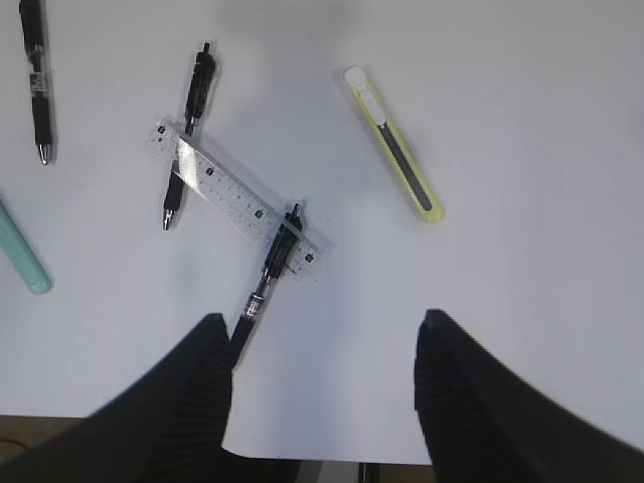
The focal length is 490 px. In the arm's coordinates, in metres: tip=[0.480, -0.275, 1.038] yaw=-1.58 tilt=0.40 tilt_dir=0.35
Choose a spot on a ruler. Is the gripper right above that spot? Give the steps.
Ruler: at (206, 171)
Where the gripper would land: (361, 240)
Gap right in the picture ≈ -0.116 m
Gap up in the picture ≈ 0.052 m
Picture right, in the arm's axes = (cos(yaw), sin(yaw)) = (cos(-1.58), sin(-1.58)) = (-0.009, -1.000)
Picture up, in the arm's axes = (-sin(yaw), cos(yaw)) = (1.000, -0.009)
Move = gap right × picture right + gap up × picture up = -0.116 × (-0.009, -1.000) + 0.052 × (1.000, -0.009) = (0.053, 0.116) m
Target = tip + move = (0.480, -0.275) + (0.053, 0.116) = (0.533, -0.159) m
Length of the move = √(0.053² + 0.116²) = 0.128 m
Lined up (within 0.02 m)? 0.128 ≥ 0.02, so no
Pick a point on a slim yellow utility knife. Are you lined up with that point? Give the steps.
Slim yellow utility knife: at (392, 143)
Where the gripper would land: (361, 240)
Gap right in the picture ≈ 0.023 m
Gap up in the picture ≈ 0.071 m
Picture right, in the arm's axes = (cos(yaw), sin(yaw)) = (cos(-1.58), sin(-1.58)) = (-0.009, -1.000)
Picture up, in the arm's axes = (-sin(yaw), cos(yaw)) = (1.000, -0.009)
Move = gap right × picture right + gap up × picture up = 0.023 × (-0.009, -1.000) + 0.071 × (1.000, -0.009) = (0.071, -0.024) m
Target = tip + move = (0.480, -0.275) + (0.071, -0.024) = (0.551, -0.299) m
Length of the move = √(0.071² + (-0.024)²) = 0.075 m
Lined up (within 0.02 m)? 0.075 ≥ 0.02, so no
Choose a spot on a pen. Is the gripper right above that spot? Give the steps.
Pen: at (32, 27)
Where the gripper would land: (361, 240)
Gap right in the picture ≈ -0.263 m
Gap up in the picture ≈ 0.169 m
Picture right, in the arm's axes = (cos(yaw), sin(yaw)) = (cos(-1.58), sin(-1.58)) = (-0.009, -1.000)
Picture up, in the arm's axes = (-sin(yaw), cos(yaw)) = (1.000, -0.009)
Move = gap right × picture right + gap up × picture up = -0.263 × (-0.009, -1.000) + 0.169 × (1.000, -0.009) = (0.171, 0.261) m
Target = tip + move = (0.480, -0.275) + (0.171, 0.261) = (0.651, -0.014) m
Length of the move = √(0.171² + 0.261²) = 0.312 m
Lined up (within 0.02 m)? 0.312 ≥ 0.02, so no
